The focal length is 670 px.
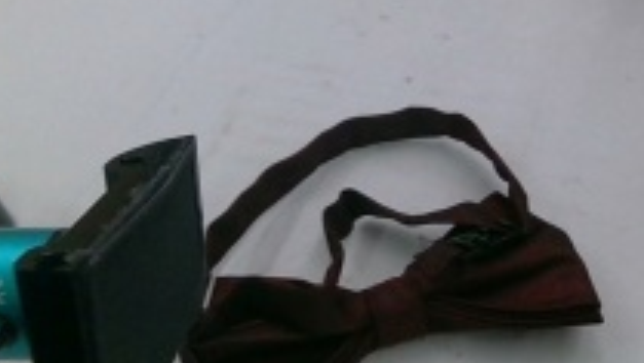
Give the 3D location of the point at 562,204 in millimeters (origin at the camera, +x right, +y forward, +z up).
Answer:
(86, 235, -8)

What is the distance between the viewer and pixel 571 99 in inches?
10.43

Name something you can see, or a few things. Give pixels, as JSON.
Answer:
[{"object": "bow tie", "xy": [405, 293]}]

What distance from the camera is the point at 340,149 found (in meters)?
0.26

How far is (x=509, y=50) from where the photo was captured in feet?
0.94

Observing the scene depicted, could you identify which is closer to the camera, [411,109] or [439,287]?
[439,287]

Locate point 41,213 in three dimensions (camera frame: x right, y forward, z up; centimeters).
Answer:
(-10.8, 26.6, -1.2)

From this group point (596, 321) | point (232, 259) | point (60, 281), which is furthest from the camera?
point (232, 259)

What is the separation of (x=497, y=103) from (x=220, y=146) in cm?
11.5

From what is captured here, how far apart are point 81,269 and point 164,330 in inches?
0.81

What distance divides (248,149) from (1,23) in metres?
0.17

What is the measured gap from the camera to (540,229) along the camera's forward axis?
0.21m

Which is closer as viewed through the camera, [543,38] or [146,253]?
[146,253]

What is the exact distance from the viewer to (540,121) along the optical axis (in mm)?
260

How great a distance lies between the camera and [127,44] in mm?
326

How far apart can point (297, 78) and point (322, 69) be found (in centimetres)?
1.2

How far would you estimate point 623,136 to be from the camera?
24.9cm

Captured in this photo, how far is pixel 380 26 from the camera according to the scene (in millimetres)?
309
